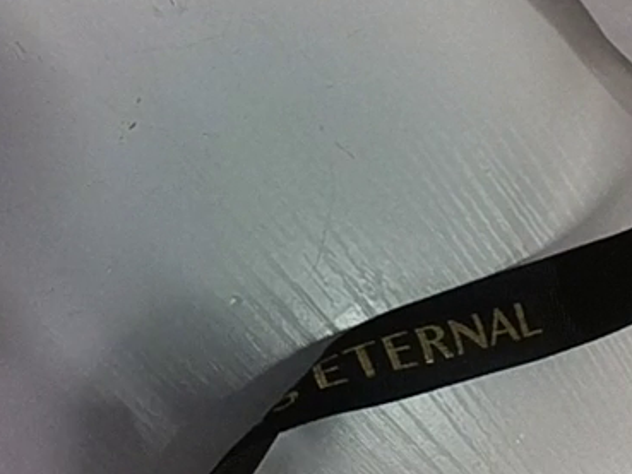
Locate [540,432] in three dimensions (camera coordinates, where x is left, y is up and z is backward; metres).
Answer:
(-0.063, -0.056, -0.150)

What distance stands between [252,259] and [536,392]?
8.6cm

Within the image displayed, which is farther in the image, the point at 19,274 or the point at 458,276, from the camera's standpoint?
the point at 458,276

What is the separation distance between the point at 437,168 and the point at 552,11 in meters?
0.06

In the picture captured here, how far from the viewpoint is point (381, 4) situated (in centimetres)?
14.0

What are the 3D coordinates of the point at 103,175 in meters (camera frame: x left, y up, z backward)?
(0.048, 0.014, -0.125)

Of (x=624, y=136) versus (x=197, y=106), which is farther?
(x=624, y=136)

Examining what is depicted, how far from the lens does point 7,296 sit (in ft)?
0.39

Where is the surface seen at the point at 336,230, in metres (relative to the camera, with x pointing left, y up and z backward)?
(-0.005, 0.002, -0.137)

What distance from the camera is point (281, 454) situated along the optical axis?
0.439 ft

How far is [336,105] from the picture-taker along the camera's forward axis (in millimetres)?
137

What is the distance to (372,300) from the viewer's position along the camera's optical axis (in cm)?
13.9

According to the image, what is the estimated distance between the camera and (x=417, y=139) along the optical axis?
0.14 metres

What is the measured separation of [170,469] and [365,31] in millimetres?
117

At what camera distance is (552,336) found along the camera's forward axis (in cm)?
13.9

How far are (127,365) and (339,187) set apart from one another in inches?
2.54

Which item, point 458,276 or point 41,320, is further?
point 458,276

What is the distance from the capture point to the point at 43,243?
0.12 meters

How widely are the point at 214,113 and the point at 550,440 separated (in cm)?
12.7

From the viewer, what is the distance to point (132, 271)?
0.13m

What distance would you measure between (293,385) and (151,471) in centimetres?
4.0
